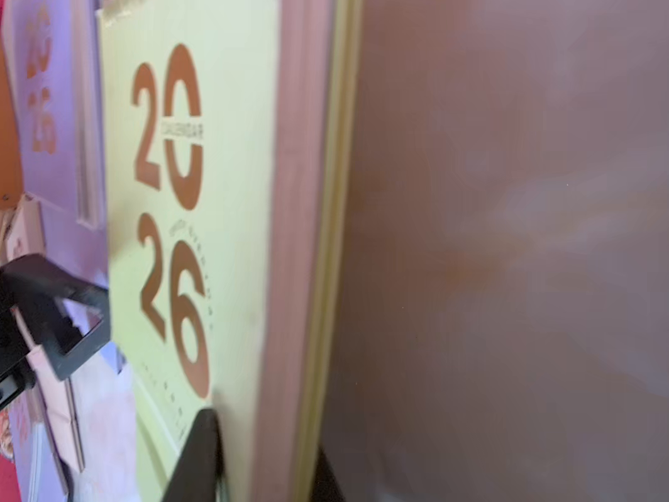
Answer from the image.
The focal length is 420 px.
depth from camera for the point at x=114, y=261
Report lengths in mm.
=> 157 millimetres
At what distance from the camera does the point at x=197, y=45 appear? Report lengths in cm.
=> 8 centimetres
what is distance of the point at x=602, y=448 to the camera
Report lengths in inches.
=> 3 inches
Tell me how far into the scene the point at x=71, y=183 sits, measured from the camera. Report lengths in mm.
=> 193 millimetres
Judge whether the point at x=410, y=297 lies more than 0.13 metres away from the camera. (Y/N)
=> N
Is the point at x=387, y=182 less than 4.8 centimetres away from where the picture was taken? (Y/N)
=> N
